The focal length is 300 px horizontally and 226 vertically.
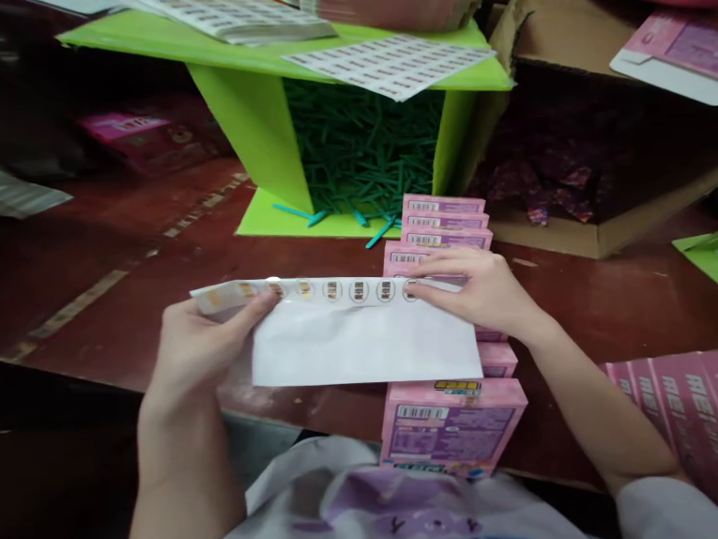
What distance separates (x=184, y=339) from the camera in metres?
0.271

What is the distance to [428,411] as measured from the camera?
0.284 m

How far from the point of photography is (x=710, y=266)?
0.499 meters

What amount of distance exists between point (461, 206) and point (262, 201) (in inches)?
16.93

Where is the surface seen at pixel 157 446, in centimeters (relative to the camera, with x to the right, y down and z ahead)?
(-14.2, 17.2, 27.7)

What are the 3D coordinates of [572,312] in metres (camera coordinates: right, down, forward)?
(0.385, 0.106, 0.472)

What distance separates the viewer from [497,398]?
0.885 feet

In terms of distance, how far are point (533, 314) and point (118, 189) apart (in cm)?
83.0

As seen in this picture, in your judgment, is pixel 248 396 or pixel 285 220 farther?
pixel 285 220

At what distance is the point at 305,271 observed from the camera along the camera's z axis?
575 millimetres

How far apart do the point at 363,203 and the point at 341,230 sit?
0.101m

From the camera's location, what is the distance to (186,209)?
692 mm

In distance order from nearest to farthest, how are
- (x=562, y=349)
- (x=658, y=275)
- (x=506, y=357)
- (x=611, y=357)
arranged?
(x=562, y=349), (x=506, y=357), (x=611, y=357), (x=658, y=275)

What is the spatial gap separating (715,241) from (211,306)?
0.908m

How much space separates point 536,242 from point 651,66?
0.390 metres

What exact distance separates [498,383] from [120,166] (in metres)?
0.885

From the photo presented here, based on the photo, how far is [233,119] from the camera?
20.22 inches

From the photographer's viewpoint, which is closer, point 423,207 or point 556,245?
point 423,207

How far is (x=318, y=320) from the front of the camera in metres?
0.276

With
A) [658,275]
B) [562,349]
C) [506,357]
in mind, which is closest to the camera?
[562,349]

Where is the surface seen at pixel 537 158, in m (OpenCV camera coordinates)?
(0.427, -0.356, 0.626)

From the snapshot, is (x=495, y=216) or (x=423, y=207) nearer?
(x=423, y=207)

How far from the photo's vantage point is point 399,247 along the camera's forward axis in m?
0.391
